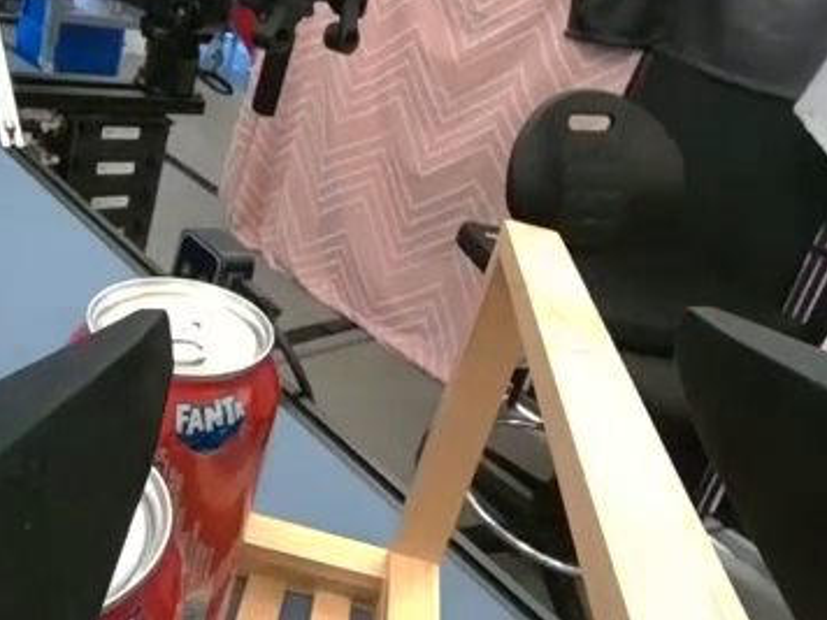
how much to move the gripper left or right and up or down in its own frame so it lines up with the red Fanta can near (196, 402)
left by 54 mm and down by 65 mm
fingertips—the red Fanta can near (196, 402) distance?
116 mm
